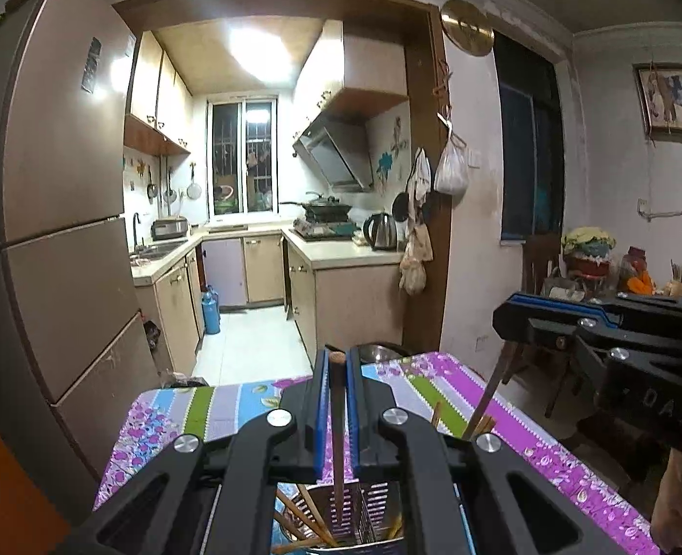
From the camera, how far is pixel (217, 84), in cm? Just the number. 237.5
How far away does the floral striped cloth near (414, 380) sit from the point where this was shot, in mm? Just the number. 617
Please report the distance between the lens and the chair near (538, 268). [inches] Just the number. 60.4
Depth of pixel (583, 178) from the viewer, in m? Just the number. 1.566
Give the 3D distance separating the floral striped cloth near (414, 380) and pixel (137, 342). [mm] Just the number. 896
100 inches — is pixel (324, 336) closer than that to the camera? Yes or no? yes
